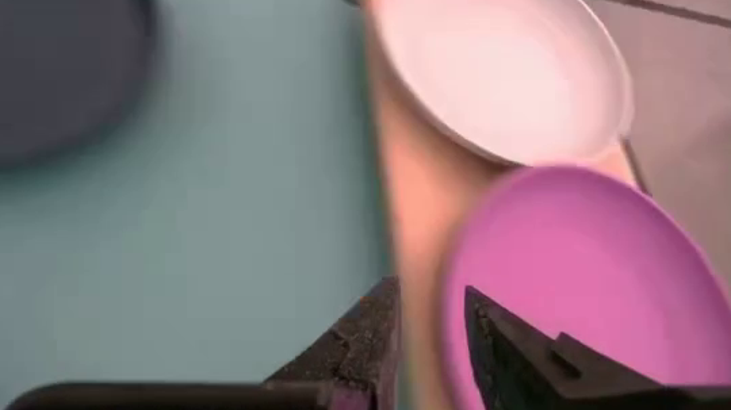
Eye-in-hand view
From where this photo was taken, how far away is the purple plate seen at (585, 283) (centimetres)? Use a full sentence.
Looking through the camera, the purple plate seen at (585, 283) is about 25.7 cm away.
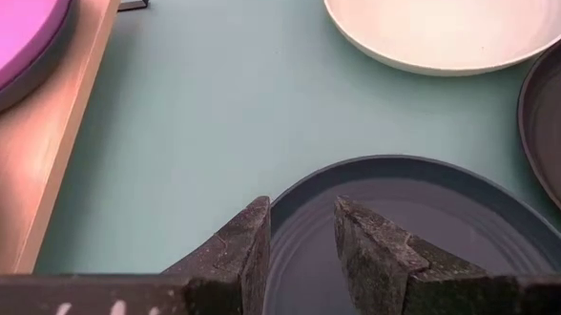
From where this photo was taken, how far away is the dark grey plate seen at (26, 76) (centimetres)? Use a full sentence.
Looking through the camera, the dark grey plate seen at (26, 76) is about 22.0 cm away.
